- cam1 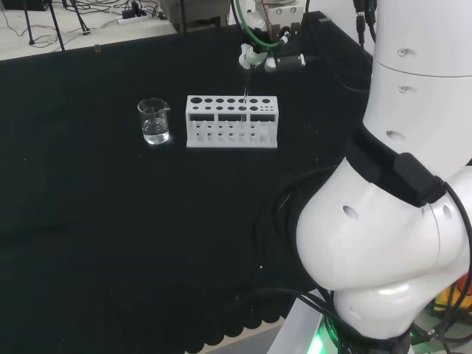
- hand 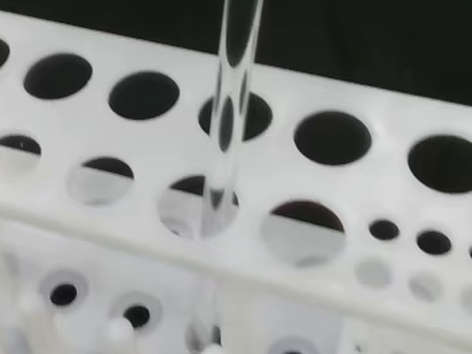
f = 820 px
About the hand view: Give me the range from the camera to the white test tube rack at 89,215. 21.5 centimeters.
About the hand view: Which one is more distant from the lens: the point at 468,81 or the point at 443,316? The point at 468,81.
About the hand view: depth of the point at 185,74 24.4 centimeters.
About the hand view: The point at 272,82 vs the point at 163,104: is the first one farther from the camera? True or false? False.
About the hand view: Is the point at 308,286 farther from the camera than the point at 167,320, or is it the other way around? The point at 167,320.
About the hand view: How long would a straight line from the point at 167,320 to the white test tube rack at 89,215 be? 8.5 centimeters.
